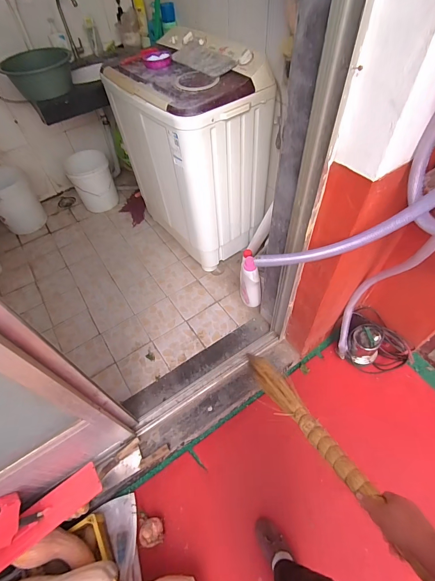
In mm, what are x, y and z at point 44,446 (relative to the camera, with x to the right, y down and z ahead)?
(-520, 469, 893)

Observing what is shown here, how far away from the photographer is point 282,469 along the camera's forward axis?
126.5cm

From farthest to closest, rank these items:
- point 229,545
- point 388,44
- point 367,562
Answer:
point 229,545
point 367,562
point 388,44

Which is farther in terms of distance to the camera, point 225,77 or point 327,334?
point 327,334

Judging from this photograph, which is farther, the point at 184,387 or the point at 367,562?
the point at 184,387

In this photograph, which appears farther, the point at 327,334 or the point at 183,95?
the point at 327,334

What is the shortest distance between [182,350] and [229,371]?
273 millimetres

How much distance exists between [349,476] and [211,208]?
119.5 cm

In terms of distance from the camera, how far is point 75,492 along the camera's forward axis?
1068 millimetres

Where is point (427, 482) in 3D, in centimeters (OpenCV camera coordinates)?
(90.7, 82.7, 128.2)

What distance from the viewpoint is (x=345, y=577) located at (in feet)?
3.30

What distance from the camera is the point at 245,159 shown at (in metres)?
1.37

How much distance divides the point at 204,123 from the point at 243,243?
32.71 inches

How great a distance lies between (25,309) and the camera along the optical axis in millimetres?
1852

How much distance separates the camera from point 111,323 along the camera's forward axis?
1720 millimetres

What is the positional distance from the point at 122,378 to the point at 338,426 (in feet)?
3.55

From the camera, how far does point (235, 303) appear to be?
171.6 centimetres

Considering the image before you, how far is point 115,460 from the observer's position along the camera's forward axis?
1247 mm

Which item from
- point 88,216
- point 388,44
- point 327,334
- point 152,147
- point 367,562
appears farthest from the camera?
point 88,216

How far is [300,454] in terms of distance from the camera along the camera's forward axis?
4.167 ft

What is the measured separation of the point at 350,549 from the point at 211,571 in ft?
1.67

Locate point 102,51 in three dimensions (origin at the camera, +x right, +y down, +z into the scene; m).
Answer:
(-0.809, -1.682, 2.092)

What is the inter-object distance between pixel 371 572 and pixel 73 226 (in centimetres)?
256.5
